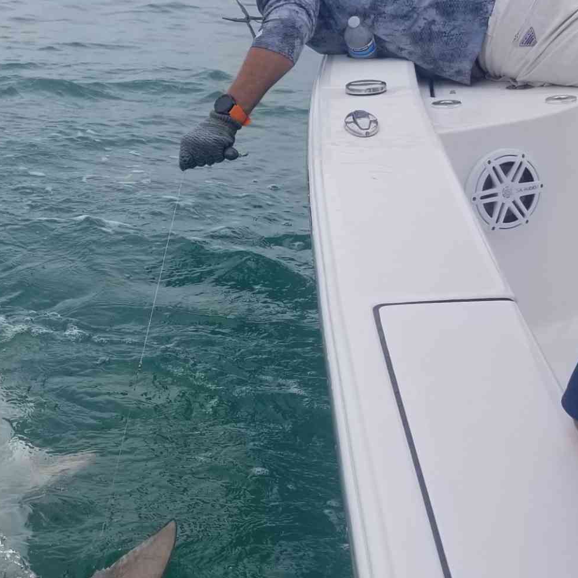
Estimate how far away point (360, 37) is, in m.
4.20
